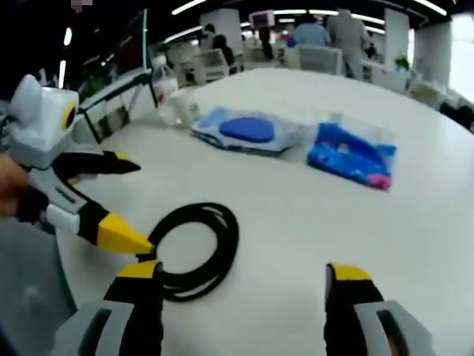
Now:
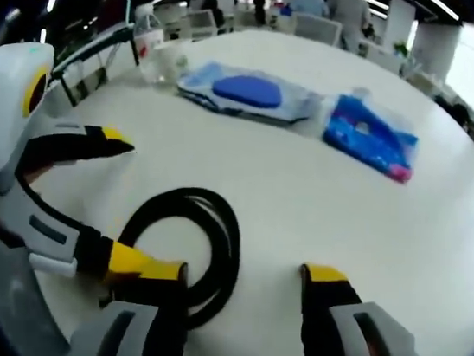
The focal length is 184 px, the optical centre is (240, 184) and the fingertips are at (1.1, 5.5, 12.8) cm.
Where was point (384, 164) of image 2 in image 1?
[362, 176]
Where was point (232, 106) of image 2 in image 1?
[234, 144]
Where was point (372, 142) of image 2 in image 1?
[351, 159]
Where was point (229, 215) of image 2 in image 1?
[229, 219]
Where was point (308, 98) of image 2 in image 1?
[296, 130]
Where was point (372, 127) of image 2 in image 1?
[351, 146]
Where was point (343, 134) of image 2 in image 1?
[325, 156]
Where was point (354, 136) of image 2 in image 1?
[334, 156]
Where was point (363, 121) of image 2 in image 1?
[343, 142]
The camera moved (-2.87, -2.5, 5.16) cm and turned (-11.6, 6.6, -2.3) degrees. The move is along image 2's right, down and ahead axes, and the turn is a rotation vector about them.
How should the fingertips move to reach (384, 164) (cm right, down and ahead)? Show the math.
Match in image 1: (362, 176)
Lens distortion: too large to triangulate
Estimated depth ≈ 16.9 cm
Right of the camera ≈ 17.1 cm
Down from the camera ≈ -2.5 cm
Offset = (right, down, depth) - fingertips = (17.1, -2.5, 16.9) - (1.1, 5.5, 12.8) = (16.0, -8.0, 4.1) cm
Would closing now pinch that exact spot? no
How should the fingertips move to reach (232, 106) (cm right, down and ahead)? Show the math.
Match in image 1: (234, 144)
Lens distortion: small
Without the rotation = (234, 144) rotated by (11.6, -6.6, 2.3) degrees = (214, 101)
Shift in x = 214 - 232 = -18 px
Pixels from centre = 214 - 240 = -26 px
Depth = (focal length * move right - pixels from centre * move ahead) / shift = (184 * (-2.87) - (-26) * 5.16) / (-18) = (-528.08 - (-134.16)) / (-18) = -393.92 / (-18) = 21.9 cm
Right of the camera ≈ -1.1 cm
Down from the camera ≈ -9.9 cm
Offset = (right, down, depth) - fingertips = (-1.1, -9.9, 21.9) - (1.1, 5.5, 12.8) = (-2.2, -15.4, 9.1) cm
Would closing now pinch that exact spot? no
